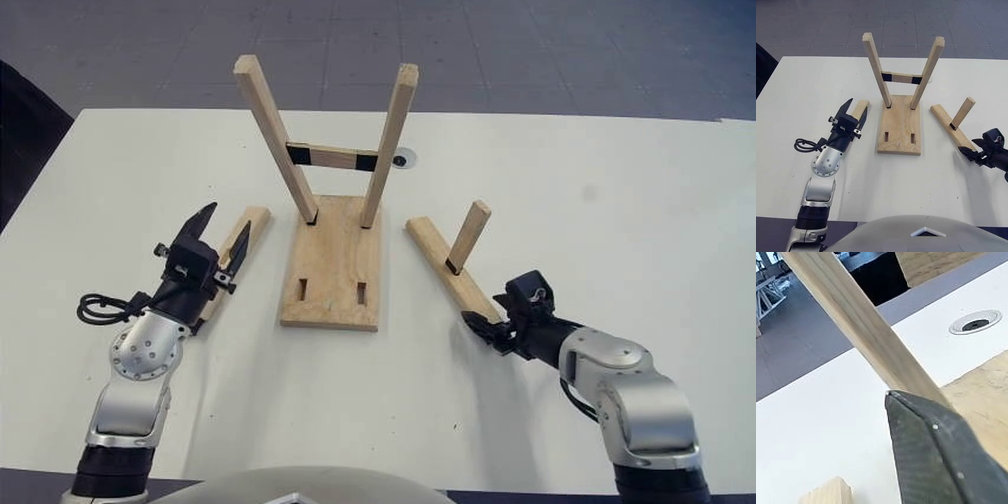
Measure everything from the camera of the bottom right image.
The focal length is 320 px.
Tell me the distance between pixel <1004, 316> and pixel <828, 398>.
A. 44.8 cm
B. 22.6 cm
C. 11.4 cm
B
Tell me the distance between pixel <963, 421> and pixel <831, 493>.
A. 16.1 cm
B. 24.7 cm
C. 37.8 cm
A
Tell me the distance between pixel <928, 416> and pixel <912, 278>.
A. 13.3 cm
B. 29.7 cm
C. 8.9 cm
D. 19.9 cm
A
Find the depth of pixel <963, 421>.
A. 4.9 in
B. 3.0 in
B
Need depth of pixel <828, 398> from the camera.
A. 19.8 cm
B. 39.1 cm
B
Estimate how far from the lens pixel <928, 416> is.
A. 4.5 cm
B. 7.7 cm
B
